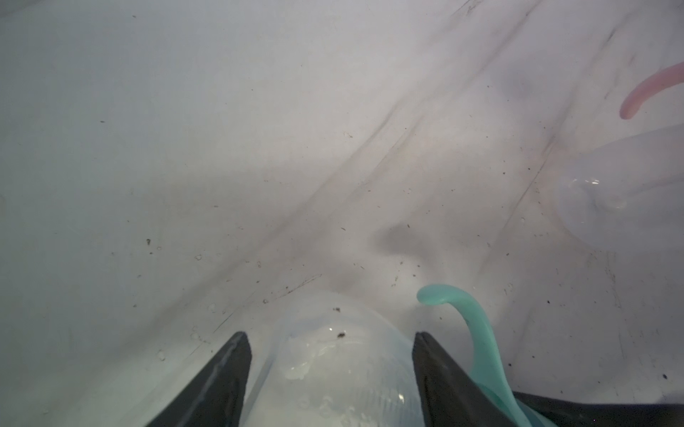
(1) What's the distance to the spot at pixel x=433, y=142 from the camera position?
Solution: Around 20.0 cm.
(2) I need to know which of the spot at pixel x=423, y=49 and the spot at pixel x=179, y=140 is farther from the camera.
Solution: The spot at pixel x=423, y=49.
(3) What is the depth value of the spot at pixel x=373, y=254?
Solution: Around 17.0 cm.
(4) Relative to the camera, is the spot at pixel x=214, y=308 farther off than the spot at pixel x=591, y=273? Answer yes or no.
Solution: No.
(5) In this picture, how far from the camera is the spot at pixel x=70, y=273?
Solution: Around 13.5 cm.
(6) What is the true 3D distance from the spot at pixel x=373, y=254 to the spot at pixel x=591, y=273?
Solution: Around 19.2 cm.
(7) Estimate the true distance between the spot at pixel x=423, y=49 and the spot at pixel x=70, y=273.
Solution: Around 30.0 cm.
